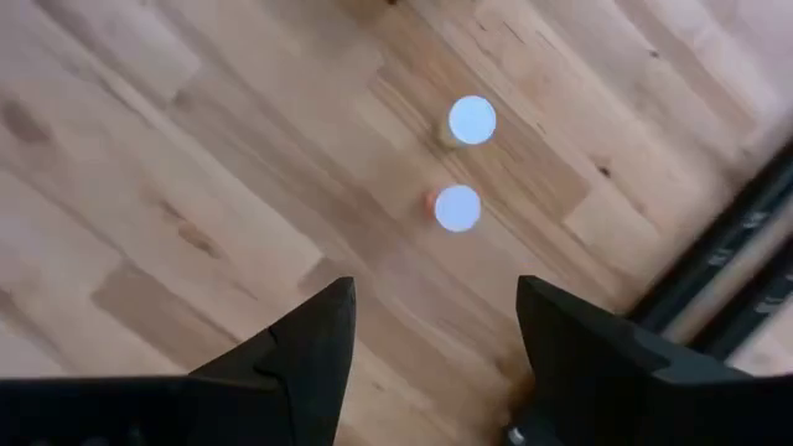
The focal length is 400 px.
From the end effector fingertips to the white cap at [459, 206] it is 11 centimetres.
